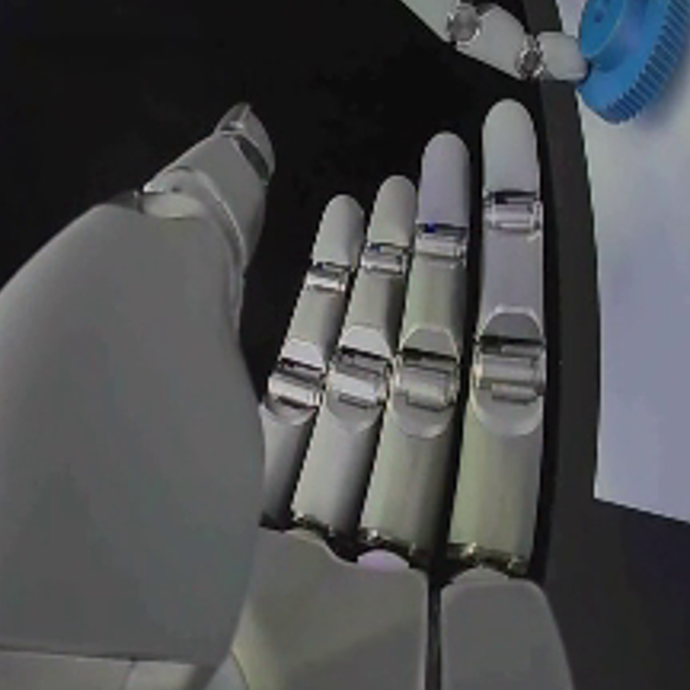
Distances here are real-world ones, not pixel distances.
The direct distance between pixel 116,4 and pixel 372,65 works out to 20.6 in.
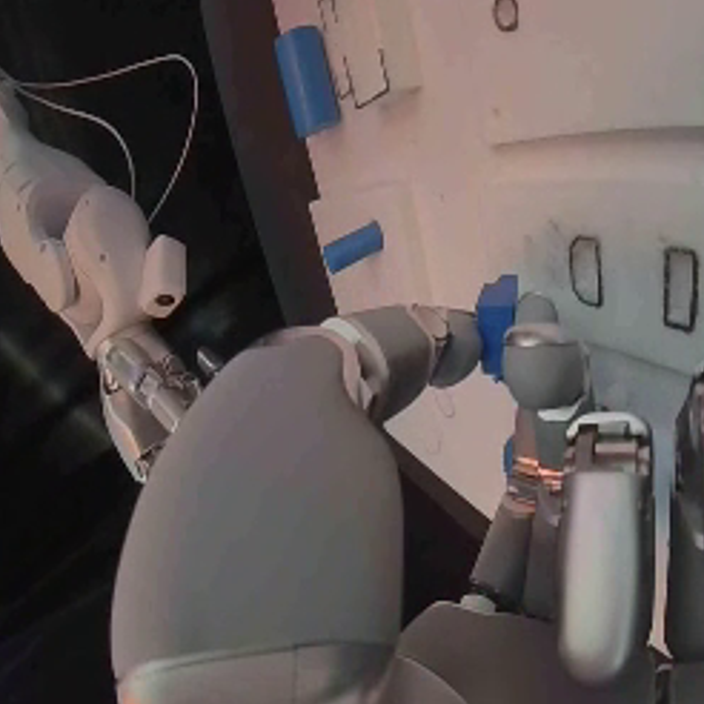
The direct distance between pixel 516,110 and pixel 585,135 works out to 1.1 in.
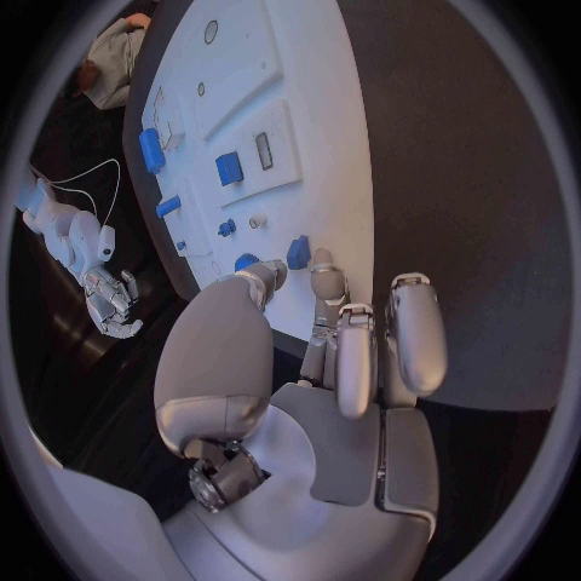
The direct distance between pixel 309,234 and pixel 172,247 works out to 17.1 in.
